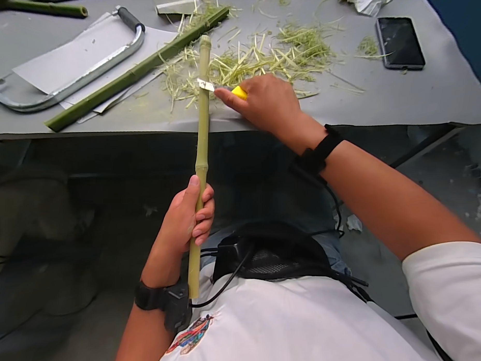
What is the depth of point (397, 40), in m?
0.43
